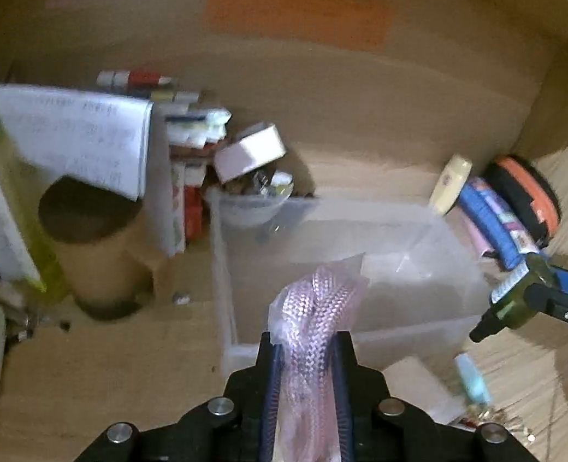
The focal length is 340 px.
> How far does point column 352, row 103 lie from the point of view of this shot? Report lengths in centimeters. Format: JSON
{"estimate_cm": 39.7}
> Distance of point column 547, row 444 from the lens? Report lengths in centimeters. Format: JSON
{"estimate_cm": 22.5}
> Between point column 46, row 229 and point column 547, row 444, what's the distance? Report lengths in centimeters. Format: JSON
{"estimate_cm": 51.1}
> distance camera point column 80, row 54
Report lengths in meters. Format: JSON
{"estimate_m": 0.272}
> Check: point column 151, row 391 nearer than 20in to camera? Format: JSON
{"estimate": true}
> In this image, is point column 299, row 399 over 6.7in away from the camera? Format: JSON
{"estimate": false}
